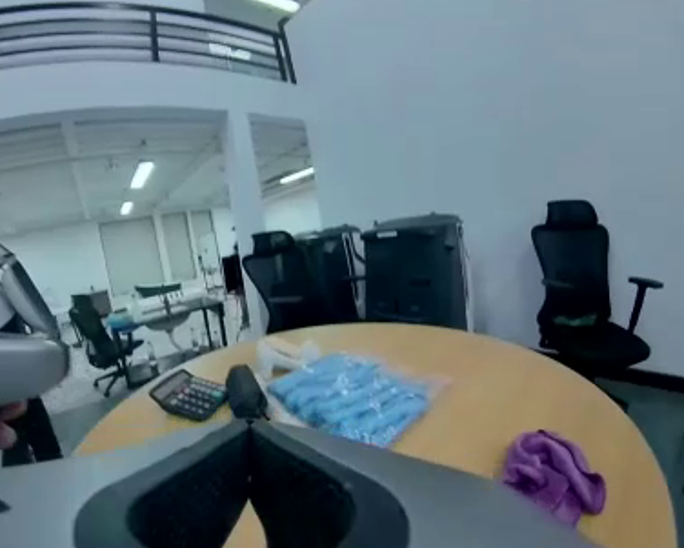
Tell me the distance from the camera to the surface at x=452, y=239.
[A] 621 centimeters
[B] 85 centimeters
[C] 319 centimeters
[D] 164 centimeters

[D]

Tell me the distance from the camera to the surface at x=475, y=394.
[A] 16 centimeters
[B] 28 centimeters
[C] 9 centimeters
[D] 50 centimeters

[D]

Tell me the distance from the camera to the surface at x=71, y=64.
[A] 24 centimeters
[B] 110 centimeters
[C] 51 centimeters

[B]

